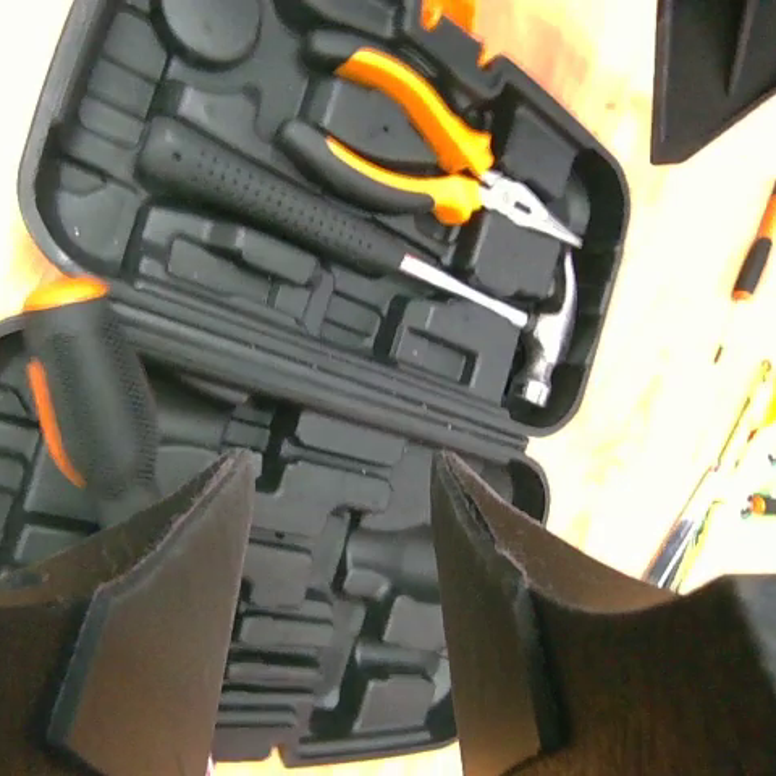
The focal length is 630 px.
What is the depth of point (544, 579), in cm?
7.6
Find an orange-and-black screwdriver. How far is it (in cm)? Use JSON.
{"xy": [92, 396], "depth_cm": 18.8}
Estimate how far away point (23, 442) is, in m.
0.209
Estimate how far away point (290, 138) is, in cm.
22.8
